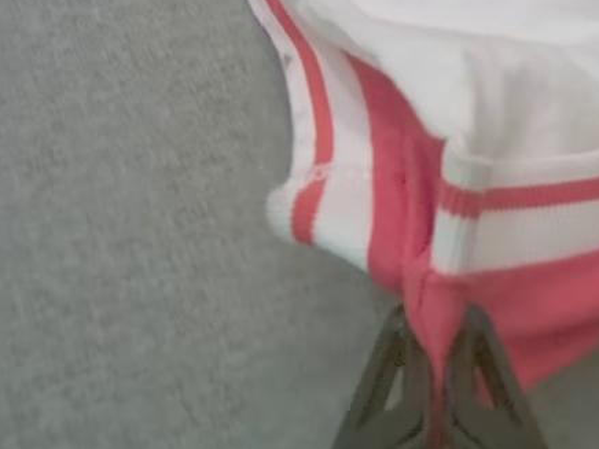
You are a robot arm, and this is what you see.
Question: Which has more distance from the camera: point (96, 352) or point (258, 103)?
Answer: point (258, 103)

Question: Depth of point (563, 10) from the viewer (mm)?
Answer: 148

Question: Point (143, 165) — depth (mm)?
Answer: 160

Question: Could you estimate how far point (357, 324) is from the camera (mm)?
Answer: 139

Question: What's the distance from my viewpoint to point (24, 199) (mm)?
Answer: 157

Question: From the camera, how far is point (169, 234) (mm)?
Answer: 151

